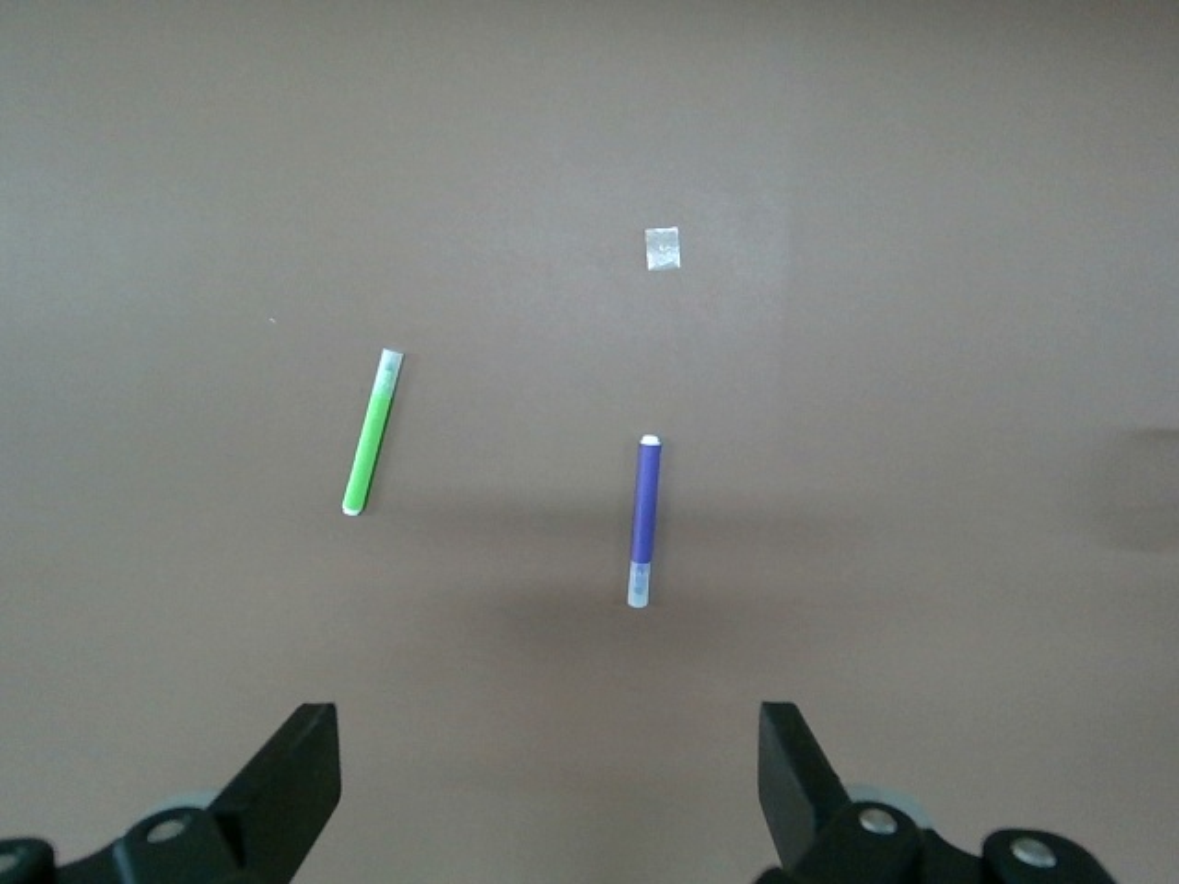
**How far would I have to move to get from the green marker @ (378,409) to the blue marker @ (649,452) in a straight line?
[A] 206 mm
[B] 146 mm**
A

